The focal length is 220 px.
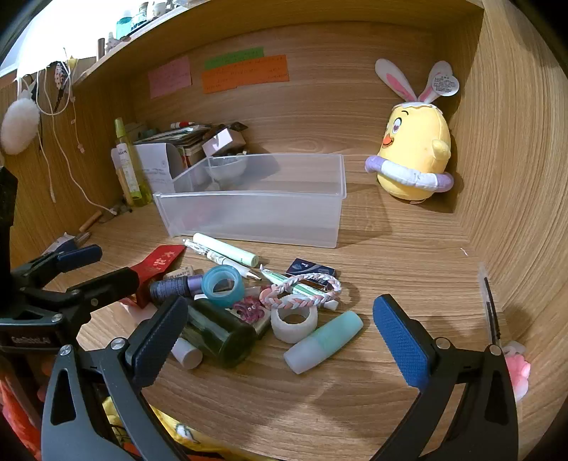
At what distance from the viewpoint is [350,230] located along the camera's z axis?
0.293 m

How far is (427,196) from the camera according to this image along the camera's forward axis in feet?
0.999

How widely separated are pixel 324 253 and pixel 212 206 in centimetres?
15.1

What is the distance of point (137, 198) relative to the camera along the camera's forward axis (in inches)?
16.84

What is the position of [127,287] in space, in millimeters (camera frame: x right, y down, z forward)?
(-100, 34, 115)

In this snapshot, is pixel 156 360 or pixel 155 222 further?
pixel 155 222

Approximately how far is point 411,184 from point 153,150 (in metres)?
0.473

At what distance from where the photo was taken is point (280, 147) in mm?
472

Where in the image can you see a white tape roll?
(294, 319)

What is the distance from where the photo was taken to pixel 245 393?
0.135 m

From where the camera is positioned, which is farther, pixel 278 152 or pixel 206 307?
pixel 278 152

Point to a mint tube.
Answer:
(325, 340)

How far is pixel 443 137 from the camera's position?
0.235 m

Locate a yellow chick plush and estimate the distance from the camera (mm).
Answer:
(415, 149), 262 mm

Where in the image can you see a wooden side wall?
(515, 177)

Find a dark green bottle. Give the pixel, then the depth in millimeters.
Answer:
(217, 332), 142 millimeters

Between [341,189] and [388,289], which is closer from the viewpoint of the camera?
[388,289]

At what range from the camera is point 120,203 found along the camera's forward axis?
0.457 metres

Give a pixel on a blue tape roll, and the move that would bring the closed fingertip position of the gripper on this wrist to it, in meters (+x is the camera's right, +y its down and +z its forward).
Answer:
(223, 285), offset (-0.057, 0.013, 0.078)

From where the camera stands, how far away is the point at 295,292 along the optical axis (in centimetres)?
20.1

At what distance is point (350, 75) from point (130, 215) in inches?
21.97

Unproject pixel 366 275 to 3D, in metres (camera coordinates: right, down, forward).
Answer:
(0.094, 0.043, 0.224)

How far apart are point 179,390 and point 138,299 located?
10.5 cm
